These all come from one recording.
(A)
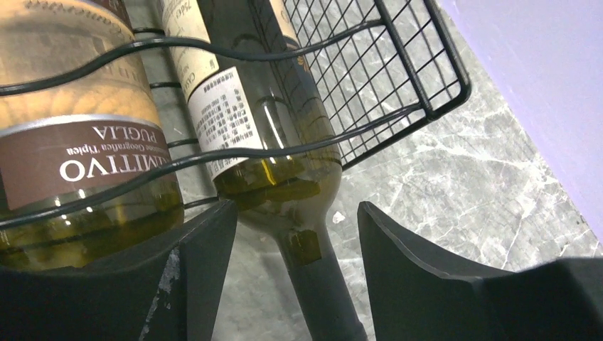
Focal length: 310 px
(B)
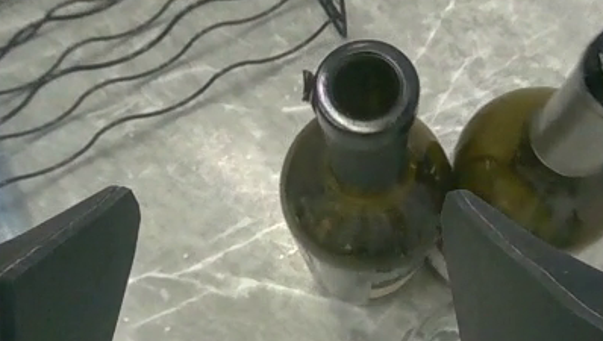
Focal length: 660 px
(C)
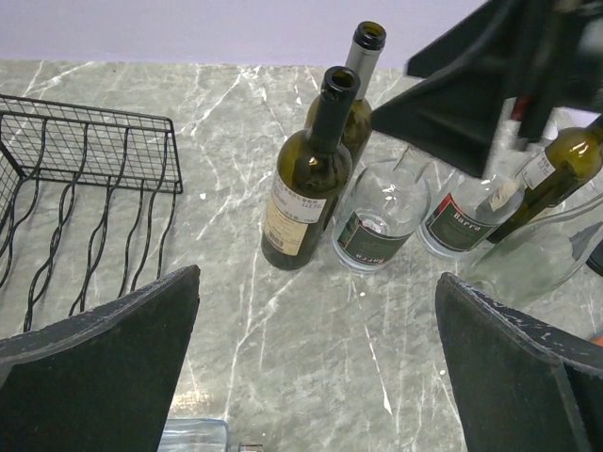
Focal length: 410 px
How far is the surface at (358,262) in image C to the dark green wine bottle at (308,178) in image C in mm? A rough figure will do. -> It's about 191 mm.
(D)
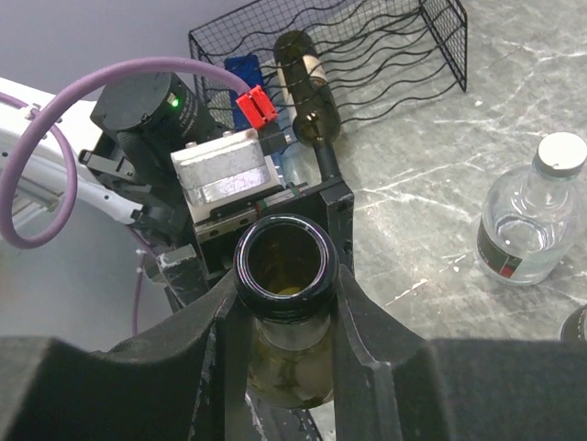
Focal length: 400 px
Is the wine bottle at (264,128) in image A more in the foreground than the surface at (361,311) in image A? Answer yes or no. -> yes
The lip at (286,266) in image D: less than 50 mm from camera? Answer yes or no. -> no
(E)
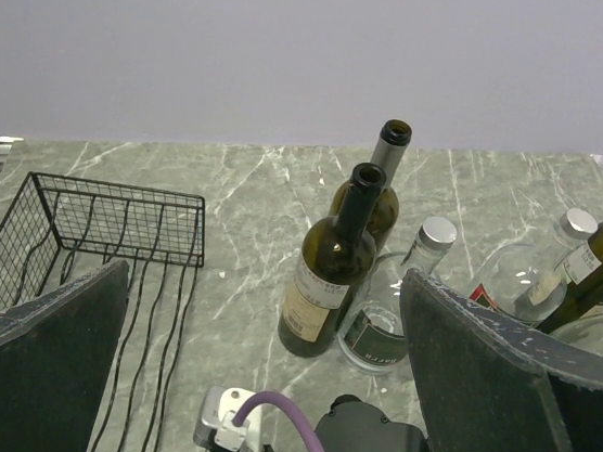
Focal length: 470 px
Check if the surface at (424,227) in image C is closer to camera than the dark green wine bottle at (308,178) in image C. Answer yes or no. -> no
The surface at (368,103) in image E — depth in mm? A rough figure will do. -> It's 804 mm away.
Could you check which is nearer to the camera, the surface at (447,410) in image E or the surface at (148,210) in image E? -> Pretty sure it's the surface at (447,410) in image E.
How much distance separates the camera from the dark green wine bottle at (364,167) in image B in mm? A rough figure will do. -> Estimated at 206 mm.
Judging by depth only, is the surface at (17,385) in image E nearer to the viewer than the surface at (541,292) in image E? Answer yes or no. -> yes
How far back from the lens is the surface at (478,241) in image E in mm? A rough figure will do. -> It's about 777 mm away.
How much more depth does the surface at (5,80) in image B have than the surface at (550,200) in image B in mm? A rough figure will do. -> Roughly 262 mm.
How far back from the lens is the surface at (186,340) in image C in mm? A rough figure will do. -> Around 140 mm.
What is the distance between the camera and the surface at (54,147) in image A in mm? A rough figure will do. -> The depth is 114 mm.
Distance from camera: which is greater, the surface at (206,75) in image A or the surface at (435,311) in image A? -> I'd go with the surface at (206,75) in image A.
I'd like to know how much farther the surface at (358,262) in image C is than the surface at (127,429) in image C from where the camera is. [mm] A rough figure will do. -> 433 mm, approximately.
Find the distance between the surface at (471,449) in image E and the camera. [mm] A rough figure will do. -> It's 95 mm away.
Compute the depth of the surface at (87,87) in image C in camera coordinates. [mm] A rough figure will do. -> The surface at (87,87) in image C sits about 641 mm away.
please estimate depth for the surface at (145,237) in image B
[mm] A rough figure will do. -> Its depth is about 475 mm.
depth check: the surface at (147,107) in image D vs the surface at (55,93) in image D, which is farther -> Farther: the surface at (55,93) in image D
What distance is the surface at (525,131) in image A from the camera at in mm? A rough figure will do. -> I'd estimate 363 mm.
